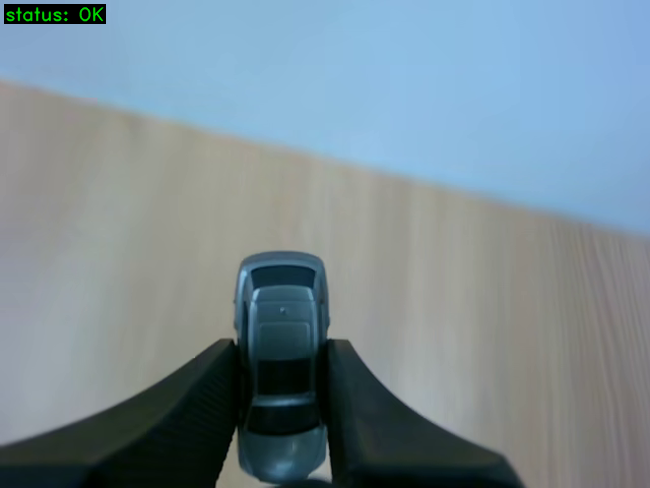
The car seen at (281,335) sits 10.8 cm from the camera.
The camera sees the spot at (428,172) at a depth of 30.7 cm.
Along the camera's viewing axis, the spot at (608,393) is 28.8 cm out.
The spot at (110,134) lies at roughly 25.7 cm from the camera.
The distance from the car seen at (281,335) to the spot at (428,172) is 23.4 cm.
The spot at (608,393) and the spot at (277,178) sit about 28.8 cm from each other.
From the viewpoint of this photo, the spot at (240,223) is 26.0 cm away.
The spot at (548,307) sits 29.7 cm from the camera.
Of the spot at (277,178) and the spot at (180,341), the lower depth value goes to the spot at (180,341).
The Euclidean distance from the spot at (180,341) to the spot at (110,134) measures 14.4 cm.
